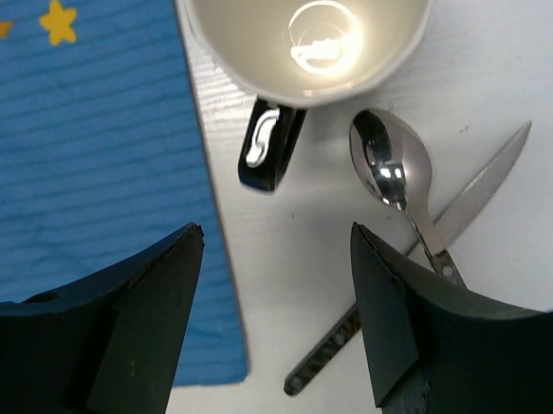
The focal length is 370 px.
Q1. If the spoon @ x=391, y=160 stays put and the mug @ x=306, y=34 is nudged so they separate, which way is the mug @ x=306, y=34 nudged, left or right, as the camera sees it?
A1. left

Q2. After mirroring the image top-to-bottom, which would appear higher, the mug @ x=306, y=34 or the spoon @ x=391, y=160?
A2. the spoon

Q3. Could the gripper sweep through the whole left half of the photo and hit the part of the cloth @ x=98, y=172?
A3. yes

Q4. With only rightward moves allowed in the camera's view, which of the spoon @ x=391, y=160 or the mug @ x=306, y=34 should be moved to close the gap between them?
A4. the mug

